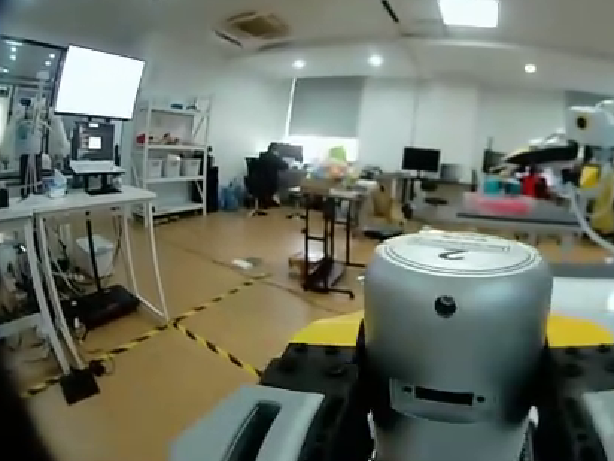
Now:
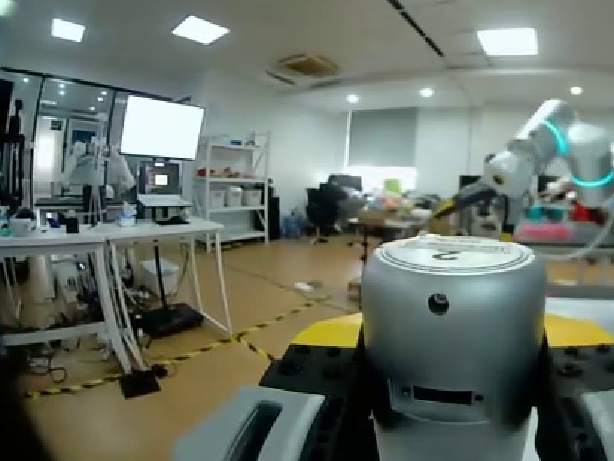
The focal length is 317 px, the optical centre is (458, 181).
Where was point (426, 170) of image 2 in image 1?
[368, 142]
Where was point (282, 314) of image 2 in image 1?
[220, 294]
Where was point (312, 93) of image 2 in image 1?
[258, 56]
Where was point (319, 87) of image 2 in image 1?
[266, 50]
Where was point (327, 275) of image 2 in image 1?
[266, 250]
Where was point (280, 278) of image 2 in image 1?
[217, 254]
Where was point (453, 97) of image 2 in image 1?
[403, 67]
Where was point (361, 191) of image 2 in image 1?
[301, 161]
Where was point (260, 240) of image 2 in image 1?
[197, 213]
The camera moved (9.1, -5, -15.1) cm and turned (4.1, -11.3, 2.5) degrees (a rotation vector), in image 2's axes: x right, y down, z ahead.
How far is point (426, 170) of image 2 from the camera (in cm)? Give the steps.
Match in image 1: (368, 142)
Lens distortion: small
Without the rotation = (368, 142) rotated by (-4.1, 11.3, -2.5) degrees = (432, 168)
Shift in x = 432 − 426 = 6 px, too small to triangulate
Depth by eye ≈ 513.6 cm
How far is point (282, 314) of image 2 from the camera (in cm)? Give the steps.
Match in image 1: (220, 294)
Lens distortion: too large to triangulate
Depth by eye ≈ 197.8 cm
